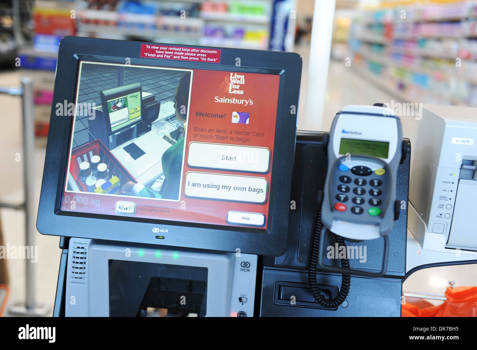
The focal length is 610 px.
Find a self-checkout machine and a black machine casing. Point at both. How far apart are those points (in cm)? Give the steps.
Self-checkout machine: pixel (226, 200), depth ≈ 90.0 cm
Black machine casing: pixel (299, 246), depth ≈ 95.5 cm
Gap across the image ≈ 13.5 cm
Depth gap = 95.5 − 90.0 = 5.5 cm
Total distance = √(gap across the image² + depth gap²) = √(13.5² + 5.5²) = 14.6 cm
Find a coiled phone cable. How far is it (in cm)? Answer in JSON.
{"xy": [314, 269], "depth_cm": 92.2}
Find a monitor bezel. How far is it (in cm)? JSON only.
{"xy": [172, 229], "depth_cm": 89.3}
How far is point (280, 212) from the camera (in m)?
0.891
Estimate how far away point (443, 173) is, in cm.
92.5
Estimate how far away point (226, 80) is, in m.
0.911
